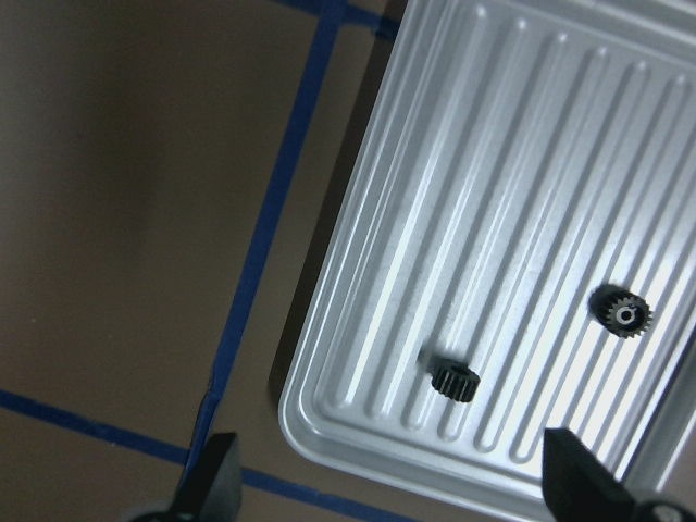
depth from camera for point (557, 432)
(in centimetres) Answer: About 13.9 centimeters from the camera.
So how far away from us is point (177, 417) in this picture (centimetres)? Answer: Maybe 27.0 centimeters.
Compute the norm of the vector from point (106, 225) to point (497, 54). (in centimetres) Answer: Somewhere around 20.4 centimeters.
